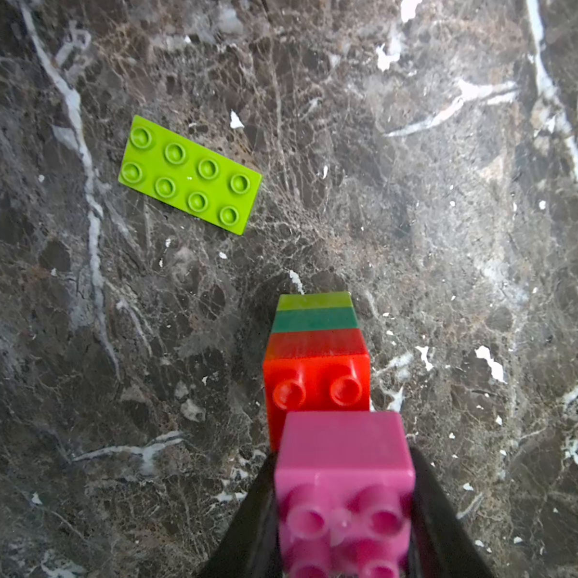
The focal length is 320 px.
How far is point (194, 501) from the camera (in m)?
0.223
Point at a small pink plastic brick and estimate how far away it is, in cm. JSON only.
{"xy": [346, 472], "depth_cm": 7.3}
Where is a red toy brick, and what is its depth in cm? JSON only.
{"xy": [317, 364], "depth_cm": 9.5}
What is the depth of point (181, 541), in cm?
23.1
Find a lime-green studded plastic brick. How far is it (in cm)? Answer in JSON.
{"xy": [172, 169], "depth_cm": 16.0}
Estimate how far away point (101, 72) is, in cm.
15.6
